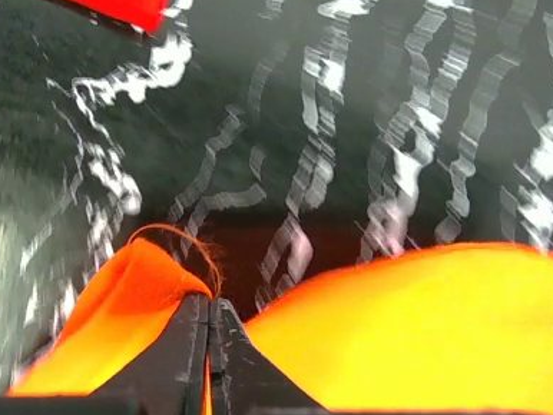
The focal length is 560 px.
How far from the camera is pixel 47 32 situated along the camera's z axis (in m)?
0.271

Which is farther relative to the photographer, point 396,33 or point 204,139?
point 396,33

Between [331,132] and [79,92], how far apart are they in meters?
0.138

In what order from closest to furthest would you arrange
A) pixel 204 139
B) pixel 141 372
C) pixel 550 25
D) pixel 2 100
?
1. pixel 141 372
2. pixel 2 100
3. pixel 204 139
4. pixel 550 25

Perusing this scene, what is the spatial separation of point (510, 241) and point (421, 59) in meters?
0.125

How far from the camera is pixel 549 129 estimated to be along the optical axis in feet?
1.200

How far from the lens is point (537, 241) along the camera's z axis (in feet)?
1.203

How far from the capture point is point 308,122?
12.45 inches

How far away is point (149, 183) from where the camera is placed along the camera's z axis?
0.949 ft

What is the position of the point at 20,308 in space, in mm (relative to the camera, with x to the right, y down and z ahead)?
(-130, 51, 270)

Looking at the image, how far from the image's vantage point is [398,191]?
335 millimetres

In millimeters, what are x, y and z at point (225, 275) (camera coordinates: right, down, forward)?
(-28, 37, 304)

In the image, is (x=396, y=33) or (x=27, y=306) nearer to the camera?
(x=27, y=306)

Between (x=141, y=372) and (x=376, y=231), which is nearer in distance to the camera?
(x=141, y=372)

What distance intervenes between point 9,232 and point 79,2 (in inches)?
4.67

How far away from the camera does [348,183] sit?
0.325m

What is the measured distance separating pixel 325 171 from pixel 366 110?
4.2cm

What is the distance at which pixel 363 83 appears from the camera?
0.326 meters

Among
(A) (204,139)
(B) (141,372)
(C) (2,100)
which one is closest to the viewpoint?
(B) (141,372)

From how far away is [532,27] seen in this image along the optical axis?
0.359m

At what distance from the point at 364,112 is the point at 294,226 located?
0.076 metres

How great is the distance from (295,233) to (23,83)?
163mm

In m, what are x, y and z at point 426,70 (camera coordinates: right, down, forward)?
(0.085, -0.078, 0.338)
